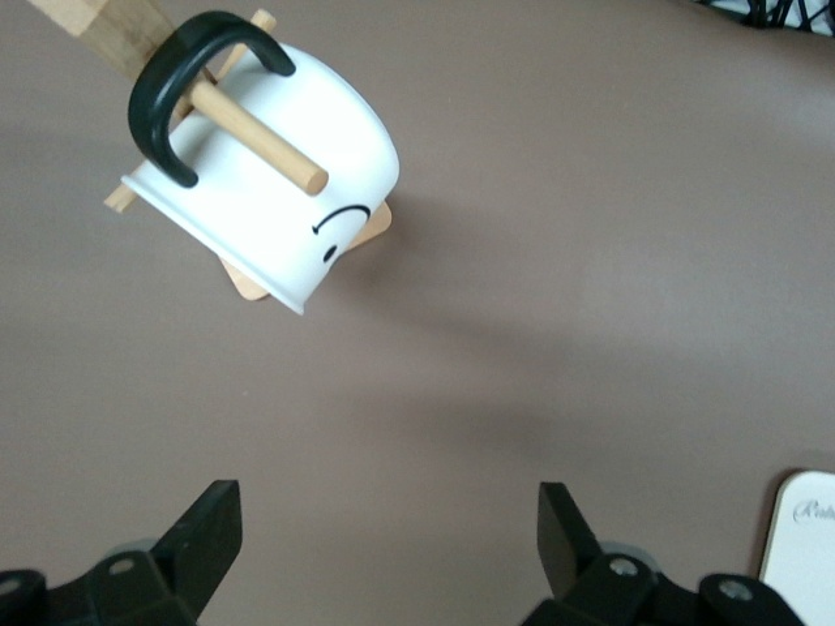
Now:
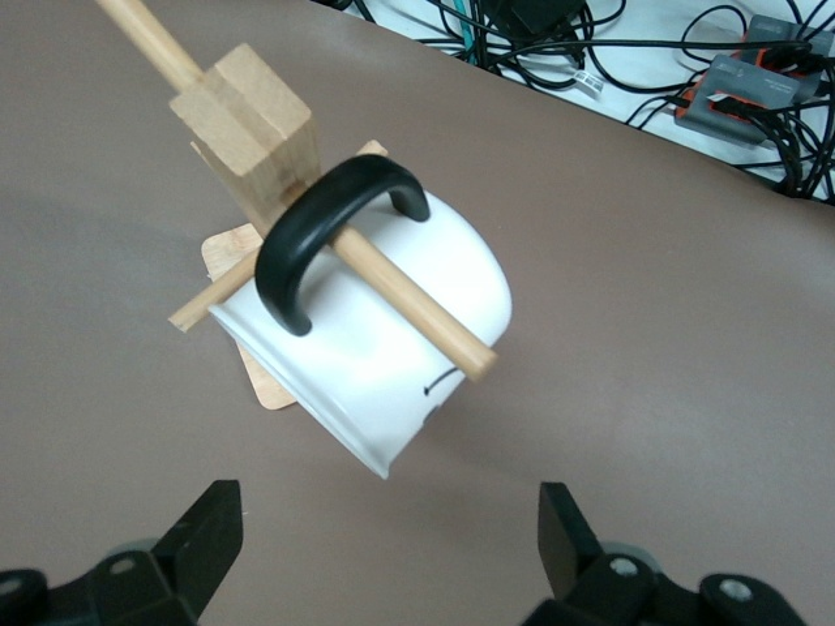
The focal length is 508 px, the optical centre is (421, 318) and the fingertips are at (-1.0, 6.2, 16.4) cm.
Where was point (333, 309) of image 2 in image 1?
[215, 163]
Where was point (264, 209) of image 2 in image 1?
[129, 73]
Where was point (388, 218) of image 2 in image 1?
[259, 77]
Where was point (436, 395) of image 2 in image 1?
[326, 233]
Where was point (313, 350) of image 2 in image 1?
[205, 199]
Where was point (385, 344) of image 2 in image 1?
[264, 188]
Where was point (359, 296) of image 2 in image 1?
[235, 149]
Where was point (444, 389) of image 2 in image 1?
[333, 229]
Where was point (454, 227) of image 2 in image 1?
[321, 78]
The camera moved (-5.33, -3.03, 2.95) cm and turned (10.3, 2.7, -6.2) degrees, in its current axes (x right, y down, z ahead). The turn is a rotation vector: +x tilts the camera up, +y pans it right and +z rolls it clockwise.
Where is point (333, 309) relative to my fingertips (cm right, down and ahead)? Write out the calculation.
In image 1: (215, 163)
Lens distortion: small
Corrected for the turn = (215, 163) rotated by (-10.3, -2.7, 6.2) degrees = (209, 235)
Disparity in x = 209 - 333 = -124 px
Pixels from centre = 209 - 421 = -212 px
Depth = (focal length * move right - pixels from centre * move ahead) / disparity = (508 * (-5.33) - (-212) * 2.95) / (-124) = (-2707.64 - (-625.4)) / (-124) = -2082.24 / (-124) = 16.8 cm
Right of the camera = (x - centre x) * depth / focal length = (333 - 421) * 16.8 / 508 = -2.9 cm
Down from the camera = (y - centre y) * depth / focal length = (309 - 318) * 16.8 / 508 = -0.3 cm
From the fingertips = (right, down, depth) - fingertips = (-2.9, -0.3, 16.8) - (-1.0, 6.2, 16.4) = (-1.9, -6.5, 0.4) cm
Between the fingers? no
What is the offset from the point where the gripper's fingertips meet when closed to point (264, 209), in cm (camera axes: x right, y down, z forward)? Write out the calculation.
In image 1: (129, 73)
Lens distortion: small
Corrected for the turn = (129, 73) rotated by (-10.3, -2.7, 6.2) degrees = (141, 144)
Disparity in x = 141 - 264 = -123 px
Pixels from centre = 141 - 421 = -280 px
Depth = (focal length * move right - pixels from centre * move ahead) / disparity = (508 * (-5.33) - (-280) * 2.95) / (-123) = (-2707.64 - (-826)) / (-123) = -1881.64 / (-123) = 15.3 cm
Right of the camera = (x - centre x) * depth / focal length = (264 - 421) * 15.3 / 508 = -4.7 cm
Down from the camera = (y - centre y) * depth / focal length = (209 - 318) * 15.3 / 508 = -3.3 cm
From the fingertips = (right, down, depth) - fingertips = (-4.7, -3.3, 15.3) - (-1.0, 6.2, 16.4) = (-3.7, -9.5, -1.1) cm
Between the fingers? no
